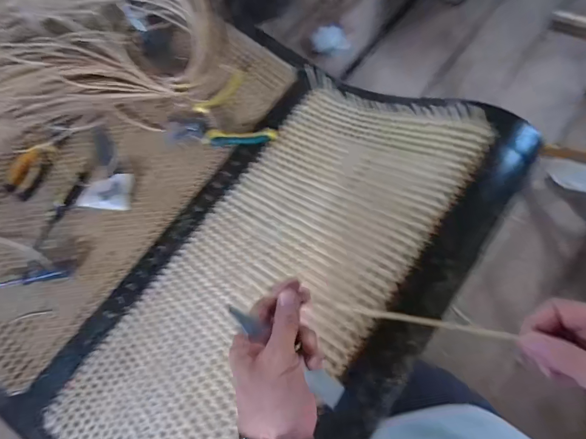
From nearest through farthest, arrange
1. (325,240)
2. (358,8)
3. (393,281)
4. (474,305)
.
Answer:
(393,281) → (325,240) → (474,305) → (358,8)

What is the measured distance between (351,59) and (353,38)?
104 mm

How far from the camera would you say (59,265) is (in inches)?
19.56

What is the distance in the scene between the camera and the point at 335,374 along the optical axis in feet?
1.244

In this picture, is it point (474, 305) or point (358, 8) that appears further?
point (358, 8)

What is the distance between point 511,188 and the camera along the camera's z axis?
485mm

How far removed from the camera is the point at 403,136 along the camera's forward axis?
1.714 feet

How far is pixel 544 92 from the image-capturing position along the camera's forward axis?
1744mm

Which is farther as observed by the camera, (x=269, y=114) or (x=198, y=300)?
(x=269, y=114)

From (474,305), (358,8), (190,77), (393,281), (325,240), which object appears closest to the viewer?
(393,281)

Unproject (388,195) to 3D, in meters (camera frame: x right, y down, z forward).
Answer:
(0.128, -0.033, 0.477)

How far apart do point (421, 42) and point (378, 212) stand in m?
1.409

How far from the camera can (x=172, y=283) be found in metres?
0.502

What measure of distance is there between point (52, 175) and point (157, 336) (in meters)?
0.316

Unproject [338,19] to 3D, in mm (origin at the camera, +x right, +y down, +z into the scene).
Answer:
(197, -882, 1522)

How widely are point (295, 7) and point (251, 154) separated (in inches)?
44.84

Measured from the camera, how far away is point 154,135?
55.5 cm

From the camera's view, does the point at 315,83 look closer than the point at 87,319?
No

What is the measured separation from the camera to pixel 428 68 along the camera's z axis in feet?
5.106

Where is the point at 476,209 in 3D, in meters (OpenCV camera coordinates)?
(0.245, -0.013, 0.481)

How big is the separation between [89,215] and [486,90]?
5.415 feet

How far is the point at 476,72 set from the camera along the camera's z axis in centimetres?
154.2

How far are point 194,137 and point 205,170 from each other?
0.195 feet
